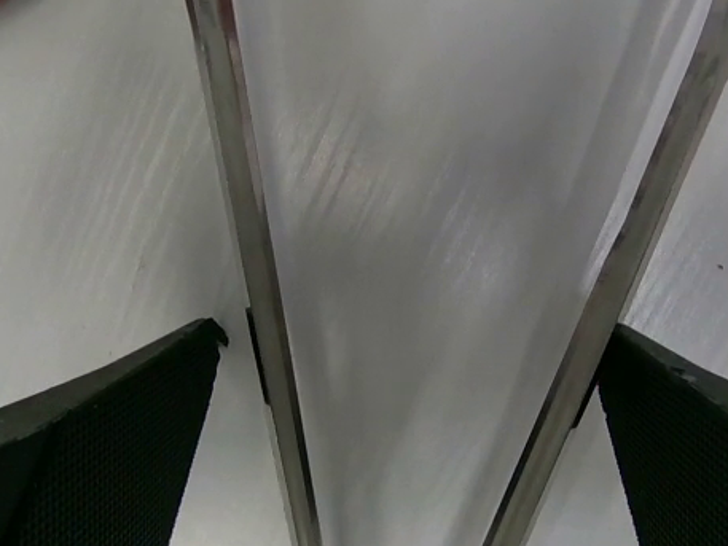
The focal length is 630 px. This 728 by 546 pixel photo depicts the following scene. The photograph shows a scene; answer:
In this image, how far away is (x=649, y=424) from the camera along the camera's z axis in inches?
4.54

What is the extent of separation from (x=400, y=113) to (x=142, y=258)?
0.231ft

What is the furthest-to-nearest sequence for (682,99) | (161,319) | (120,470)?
1. (161,319)
2. (682,99)
3. (120,470)

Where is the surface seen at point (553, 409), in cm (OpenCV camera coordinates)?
(4.7, 3.4, 15.1)

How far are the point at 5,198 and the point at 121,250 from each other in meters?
0.030

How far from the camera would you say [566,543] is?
15.8 cm

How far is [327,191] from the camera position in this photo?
14.7cm

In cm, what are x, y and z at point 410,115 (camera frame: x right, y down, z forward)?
(1.1, -3.6, 14.2)

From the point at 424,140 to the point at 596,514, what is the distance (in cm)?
10.3

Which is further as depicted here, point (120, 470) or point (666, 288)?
point (666, 288)

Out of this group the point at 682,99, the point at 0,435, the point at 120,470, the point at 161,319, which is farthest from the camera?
the point at 161,319

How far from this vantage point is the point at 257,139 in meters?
0.146

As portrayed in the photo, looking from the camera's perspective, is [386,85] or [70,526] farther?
[386,85]

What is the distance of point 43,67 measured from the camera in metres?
0.148

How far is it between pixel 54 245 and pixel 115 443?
0.229 ft

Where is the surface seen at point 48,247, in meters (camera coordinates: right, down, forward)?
(-0.075, -0.006, 0.155)

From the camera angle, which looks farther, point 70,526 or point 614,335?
point 614,335

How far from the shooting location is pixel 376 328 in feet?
0.498

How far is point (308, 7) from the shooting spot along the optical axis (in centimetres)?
14.0

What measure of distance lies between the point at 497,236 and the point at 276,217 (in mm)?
52

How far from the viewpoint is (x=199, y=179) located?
0.149 meters

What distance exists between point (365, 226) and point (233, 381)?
5.0 cm

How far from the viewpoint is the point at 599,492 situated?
0.154 meters
